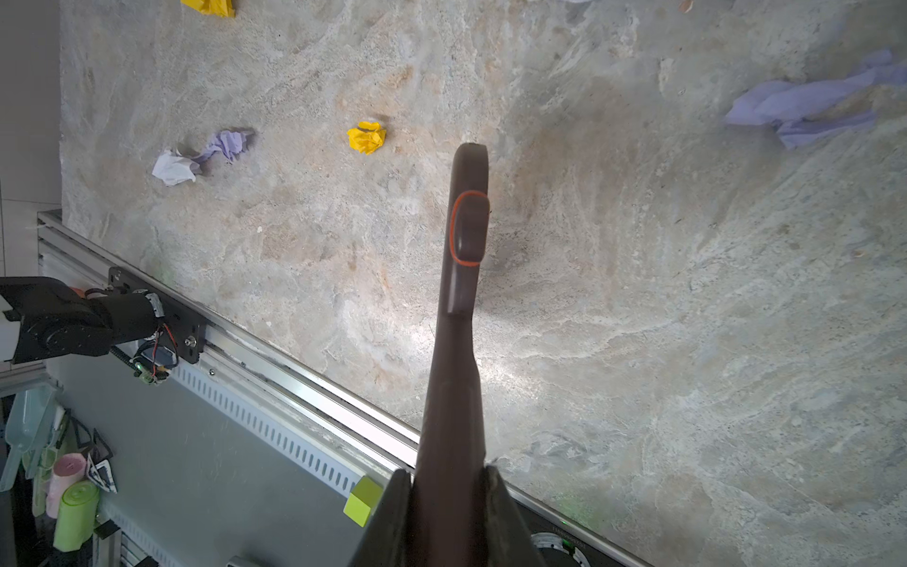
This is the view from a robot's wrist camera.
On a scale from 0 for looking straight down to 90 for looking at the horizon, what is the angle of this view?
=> around 18 deg
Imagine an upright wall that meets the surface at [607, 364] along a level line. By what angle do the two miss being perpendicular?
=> around 0 deg
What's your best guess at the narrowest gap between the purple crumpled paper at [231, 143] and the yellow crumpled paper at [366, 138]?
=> around 13.2 cm
